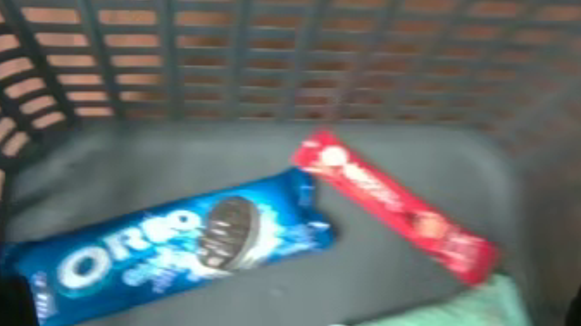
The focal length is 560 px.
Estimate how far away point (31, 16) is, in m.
0.266
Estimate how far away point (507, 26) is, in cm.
29.7
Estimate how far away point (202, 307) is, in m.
0.361
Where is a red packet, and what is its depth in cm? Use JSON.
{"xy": [461, 250], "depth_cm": 39.5}
